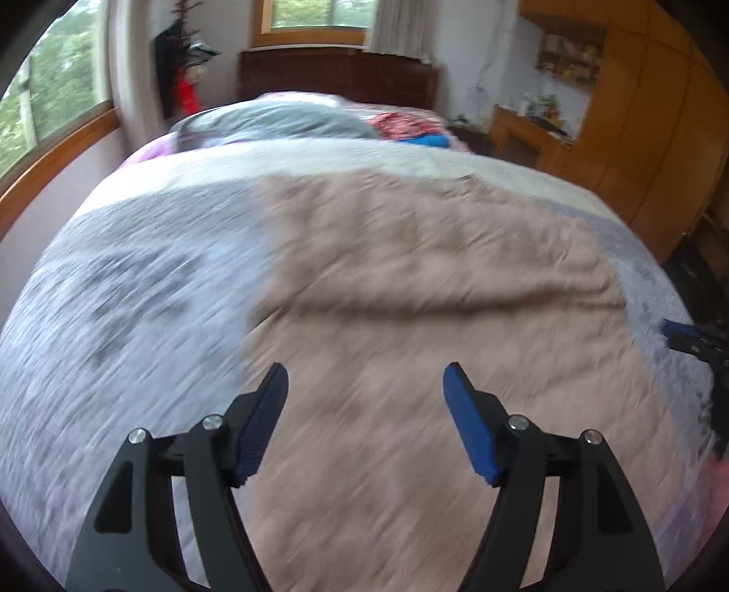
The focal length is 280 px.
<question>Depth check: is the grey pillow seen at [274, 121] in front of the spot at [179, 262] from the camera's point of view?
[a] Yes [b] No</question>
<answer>b</answer>
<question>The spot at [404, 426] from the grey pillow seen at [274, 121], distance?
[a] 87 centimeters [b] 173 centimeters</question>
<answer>a</answer>
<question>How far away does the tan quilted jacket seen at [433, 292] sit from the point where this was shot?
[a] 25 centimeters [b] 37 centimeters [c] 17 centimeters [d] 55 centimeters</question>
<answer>a</answer>
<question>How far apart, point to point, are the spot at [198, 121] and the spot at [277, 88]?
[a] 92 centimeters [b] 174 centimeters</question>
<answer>b</answer>
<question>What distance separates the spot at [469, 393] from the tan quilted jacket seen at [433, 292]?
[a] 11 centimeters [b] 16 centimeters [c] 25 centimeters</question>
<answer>b</answer>
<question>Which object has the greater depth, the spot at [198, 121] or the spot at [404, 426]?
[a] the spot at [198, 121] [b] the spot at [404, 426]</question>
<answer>a</answer>
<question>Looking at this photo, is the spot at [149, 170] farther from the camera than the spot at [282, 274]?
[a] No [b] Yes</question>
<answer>b</answer>
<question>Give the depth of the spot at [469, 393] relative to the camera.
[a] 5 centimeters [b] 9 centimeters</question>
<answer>b</answer>
